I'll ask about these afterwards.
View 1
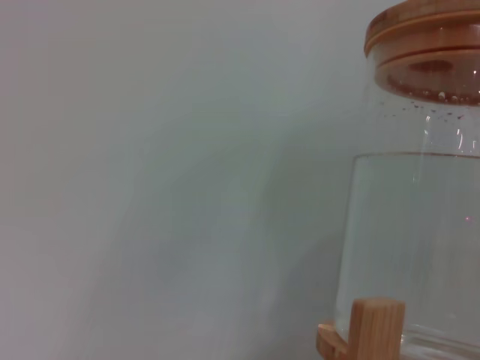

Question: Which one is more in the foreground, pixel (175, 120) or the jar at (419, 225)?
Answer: jar at (419, 225)

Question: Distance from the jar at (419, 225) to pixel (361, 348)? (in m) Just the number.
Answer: 0.084

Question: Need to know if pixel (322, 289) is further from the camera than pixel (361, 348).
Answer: Yes

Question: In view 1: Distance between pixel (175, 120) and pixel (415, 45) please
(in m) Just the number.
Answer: 0.217

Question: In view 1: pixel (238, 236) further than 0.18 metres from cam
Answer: Yes

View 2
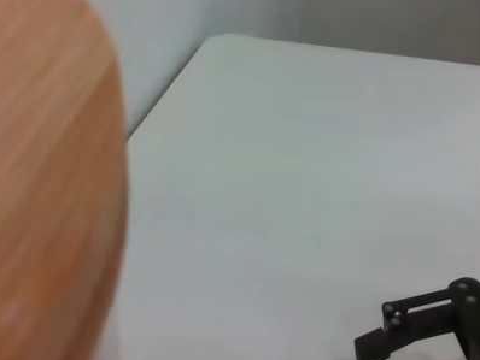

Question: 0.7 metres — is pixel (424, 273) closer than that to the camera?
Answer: Yes

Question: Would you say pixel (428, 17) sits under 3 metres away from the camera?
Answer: Yes

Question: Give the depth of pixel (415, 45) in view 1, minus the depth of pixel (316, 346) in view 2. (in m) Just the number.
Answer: -0.174

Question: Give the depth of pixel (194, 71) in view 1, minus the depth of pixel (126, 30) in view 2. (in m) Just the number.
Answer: -0.181

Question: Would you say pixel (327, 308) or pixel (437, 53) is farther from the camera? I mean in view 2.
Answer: pixel (437, 53)

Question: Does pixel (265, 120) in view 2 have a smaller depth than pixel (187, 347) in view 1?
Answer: No

